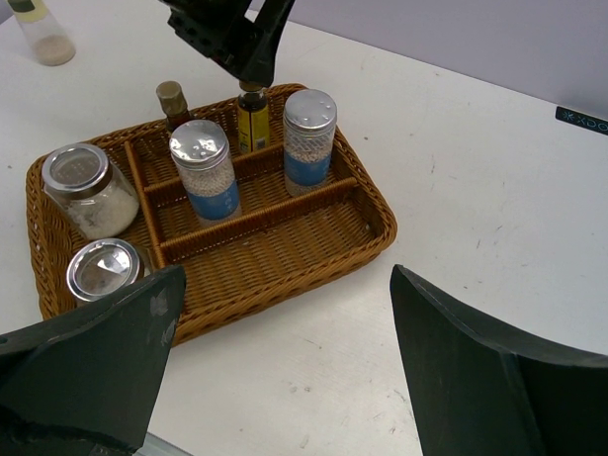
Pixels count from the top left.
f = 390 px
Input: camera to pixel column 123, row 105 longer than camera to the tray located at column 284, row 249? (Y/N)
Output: Y
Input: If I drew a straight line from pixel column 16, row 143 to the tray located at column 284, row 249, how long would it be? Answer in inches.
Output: 17.5
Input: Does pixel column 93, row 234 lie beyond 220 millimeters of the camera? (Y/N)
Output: Y
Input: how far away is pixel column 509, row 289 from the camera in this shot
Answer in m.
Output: 0.491
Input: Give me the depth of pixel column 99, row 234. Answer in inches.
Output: 18.5
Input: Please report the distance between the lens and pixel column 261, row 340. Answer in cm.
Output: 45.0
